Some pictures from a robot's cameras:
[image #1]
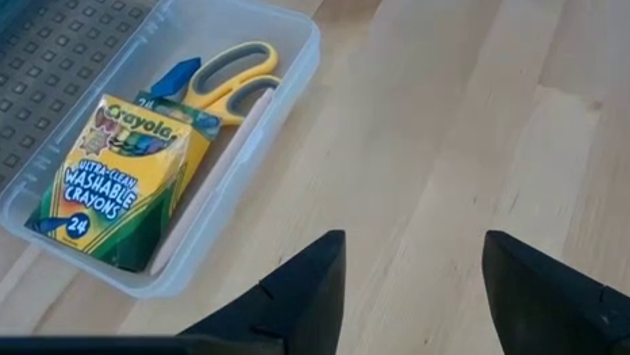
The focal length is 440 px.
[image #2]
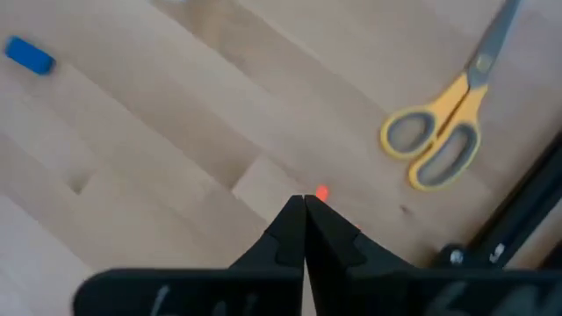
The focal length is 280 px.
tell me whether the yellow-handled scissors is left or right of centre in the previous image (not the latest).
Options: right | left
left
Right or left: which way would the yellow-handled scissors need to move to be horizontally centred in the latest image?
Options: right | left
left
